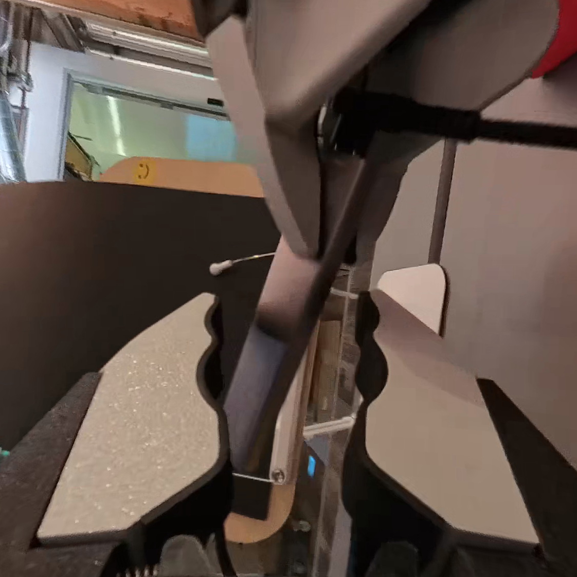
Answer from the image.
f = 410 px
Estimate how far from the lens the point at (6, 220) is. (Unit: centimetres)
About 48.7 cm.

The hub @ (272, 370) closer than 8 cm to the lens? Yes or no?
No.

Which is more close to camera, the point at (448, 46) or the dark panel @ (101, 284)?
The point at (448, 46).

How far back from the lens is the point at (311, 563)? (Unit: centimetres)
About 288.9 cm.

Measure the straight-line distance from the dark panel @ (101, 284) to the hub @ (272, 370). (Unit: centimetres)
About 34.4 cm.

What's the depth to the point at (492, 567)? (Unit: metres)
About 0.054 m.

